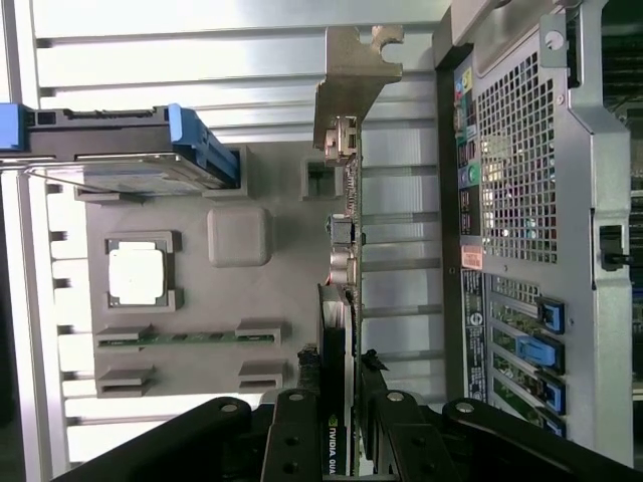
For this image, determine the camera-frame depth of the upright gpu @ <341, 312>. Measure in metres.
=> 0.138m
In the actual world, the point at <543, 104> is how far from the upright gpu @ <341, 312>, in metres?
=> 0.159m
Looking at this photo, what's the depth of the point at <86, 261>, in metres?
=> 0.331m
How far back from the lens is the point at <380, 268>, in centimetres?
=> 33.9cm
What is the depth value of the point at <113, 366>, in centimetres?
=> 32.5cm
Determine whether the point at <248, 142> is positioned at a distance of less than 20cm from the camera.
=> No
